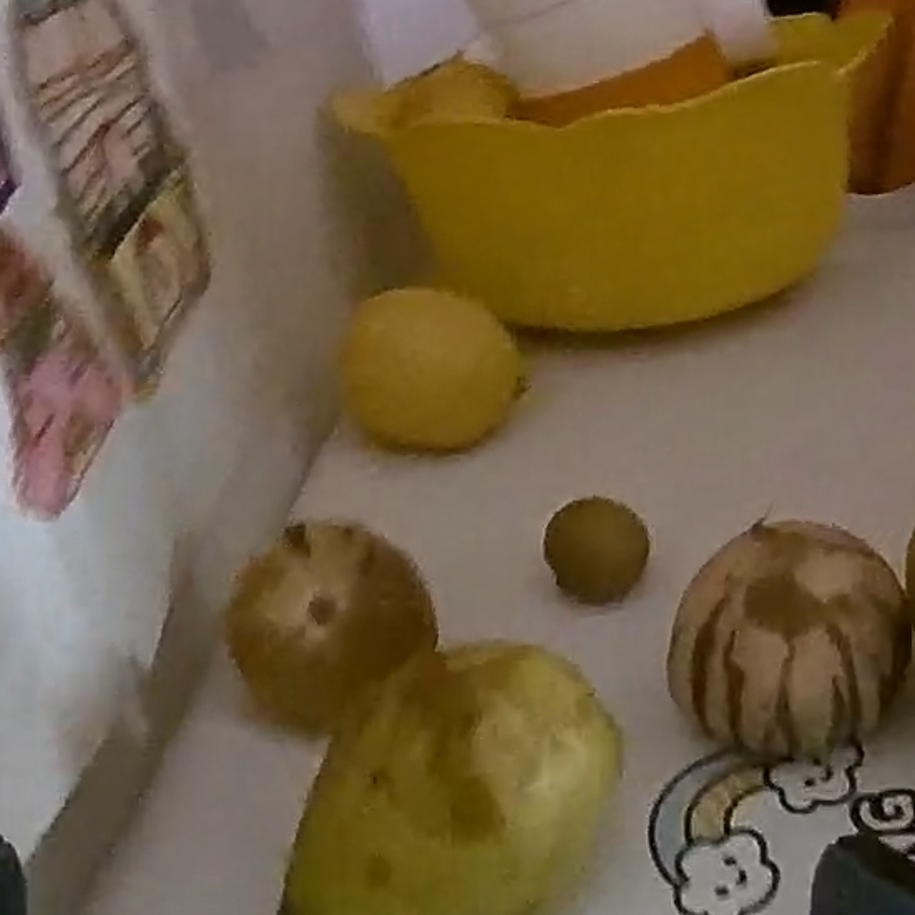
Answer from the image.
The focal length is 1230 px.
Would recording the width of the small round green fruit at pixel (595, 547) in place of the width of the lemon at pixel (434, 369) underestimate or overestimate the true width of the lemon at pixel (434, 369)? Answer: underestimate
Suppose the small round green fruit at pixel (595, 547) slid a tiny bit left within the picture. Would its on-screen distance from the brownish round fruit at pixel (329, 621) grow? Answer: no
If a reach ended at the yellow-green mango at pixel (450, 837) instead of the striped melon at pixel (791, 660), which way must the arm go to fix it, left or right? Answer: right
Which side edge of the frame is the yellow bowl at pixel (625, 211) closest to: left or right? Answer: right
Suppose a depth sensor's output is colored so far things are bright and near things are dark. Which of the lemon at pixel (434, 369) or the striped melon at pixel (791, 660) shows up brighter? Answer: the lemon
